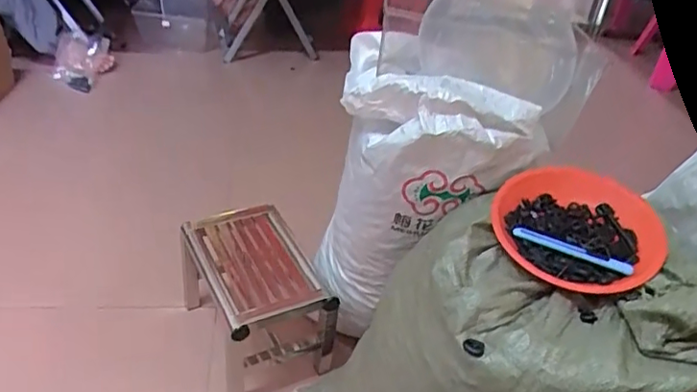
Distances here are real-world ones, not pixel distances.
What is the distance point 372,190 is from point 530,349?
338 millimetres

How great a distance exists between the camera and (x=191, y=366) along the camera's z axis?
137.7 centimetres

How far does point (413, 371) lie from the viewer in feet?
2.37

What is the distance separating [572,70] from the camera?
0.87 m

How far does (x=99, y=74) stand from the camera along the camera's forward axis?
7.824 ft

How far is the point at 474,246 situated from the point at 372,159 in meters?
0.21

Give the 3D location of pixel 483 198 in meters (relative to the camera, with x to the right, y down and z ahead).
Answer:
(0.181, 0.003, 0.786)

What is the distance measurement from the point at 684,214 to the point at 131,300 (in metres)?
1.07

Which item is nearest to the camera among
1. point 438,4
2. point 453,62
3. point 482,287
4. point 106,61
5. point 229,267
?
point 482,287

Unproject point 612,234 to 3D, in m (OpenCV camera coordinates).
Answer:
(0.326, 0.048, 0.723)

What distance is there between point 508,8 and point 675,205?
1.553 ft

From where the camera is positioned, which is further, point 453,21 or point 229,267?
point 229,267

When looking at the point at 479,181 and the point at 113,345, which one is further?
the point at 113,345

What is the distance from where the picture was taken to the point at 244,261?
47.92 inches

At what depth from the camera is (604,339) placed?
60.7cm

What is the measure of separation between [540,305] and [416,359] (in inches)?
6.51

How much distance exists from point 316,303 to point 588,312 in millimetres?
489

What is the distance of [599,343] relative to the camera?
0.60m

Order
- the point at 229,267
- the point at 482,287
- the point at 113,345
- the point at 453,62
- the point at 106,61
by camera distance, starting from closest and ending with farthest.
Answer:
the point at 482,287
the point at 453,62
the point at 229,267
the point at 113,345
the point at 106,61

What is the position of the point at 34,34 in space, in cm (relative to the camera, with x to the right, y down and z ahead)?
(-114.9, -59.1, 214.1)

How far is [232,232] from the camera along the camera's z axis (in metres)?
1.19

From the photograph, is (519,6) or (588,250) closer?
(588,250)

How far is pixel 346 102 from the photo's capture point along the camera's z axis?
0.86 m
